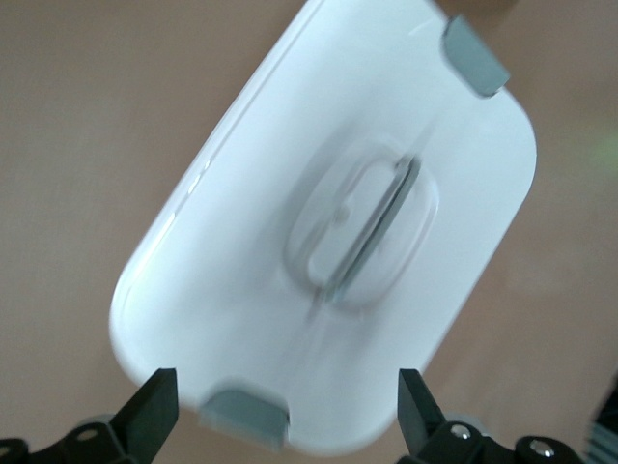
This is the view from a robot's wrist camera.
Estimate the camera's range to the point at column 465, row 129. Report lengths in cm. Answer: ~28.7 cm
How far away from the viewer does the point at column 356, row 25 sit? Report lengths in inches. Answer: ~9.6 in
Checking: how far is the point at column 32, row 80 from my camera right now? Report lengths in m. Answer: ~0.308 m
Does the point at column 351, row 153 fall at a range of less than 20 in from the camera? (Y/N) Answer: Y
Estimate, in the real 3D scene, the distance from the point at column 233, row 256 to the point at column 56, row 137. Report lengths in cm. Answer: ~21.0 cm
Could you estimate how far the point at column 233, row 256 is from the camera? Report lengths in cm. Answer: ~24.4 cm
